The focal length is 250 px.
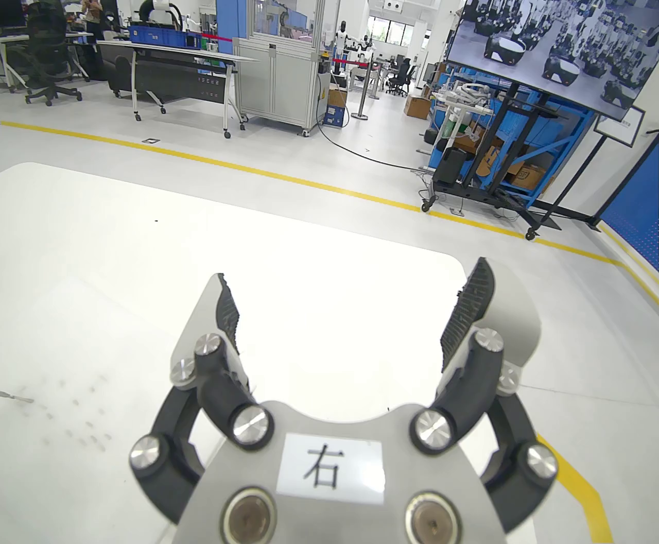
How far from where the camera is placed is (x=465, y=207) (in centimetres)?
224.9

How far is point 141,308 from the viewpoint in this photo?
303 mm

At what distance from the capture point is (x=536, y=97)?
5.483 feet

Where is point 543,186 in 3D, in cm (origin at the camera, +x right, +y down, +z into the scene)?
(205.7, -75.6, 229.9)

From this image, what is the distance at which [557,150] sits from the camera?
2108 mm

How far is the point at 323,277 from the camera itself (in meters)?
0.393

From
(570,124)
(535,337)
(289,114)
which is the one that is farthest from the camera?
(289,114)

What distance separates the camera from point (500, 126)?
2041 mm

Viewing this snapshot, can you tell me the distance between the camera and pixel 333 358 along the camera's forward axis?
0.999 feet

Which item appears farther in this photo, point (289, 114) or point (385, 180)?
point (289, 114)

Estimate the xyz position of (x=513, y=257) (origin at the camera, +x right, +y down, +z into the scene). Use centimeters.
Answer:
(135.1, -5.5, 179.4)

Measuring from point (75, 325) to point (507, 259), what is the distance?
2.172 metres

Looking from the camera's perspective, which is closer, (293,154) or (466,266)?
(466,266)

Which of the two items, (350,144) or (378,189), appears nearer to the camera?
(378,189)

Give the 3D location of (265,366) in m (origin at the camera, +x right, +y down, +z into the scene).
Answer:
(-0.075, 0.117, 0.284)

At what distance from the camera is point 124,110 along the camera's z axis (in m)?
2.795

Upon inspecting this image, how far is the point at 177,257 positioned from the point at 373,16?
7.217 metres

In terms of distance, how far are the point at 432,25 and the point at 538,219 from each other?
18.189 ft

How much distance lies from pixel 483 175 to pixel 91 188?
9.285 ft

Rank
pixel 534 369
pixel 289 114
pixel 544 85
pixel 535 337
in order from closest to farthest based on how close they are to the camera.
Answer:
pixel 535 337 < pixel 534 369 < pixel 544 85 < pixel 289 114

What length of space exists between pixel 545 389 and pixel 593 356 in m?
0.488

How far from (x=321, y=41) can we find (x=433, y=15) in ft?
14.067

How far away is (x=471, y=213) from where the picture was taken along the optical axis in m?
2.196
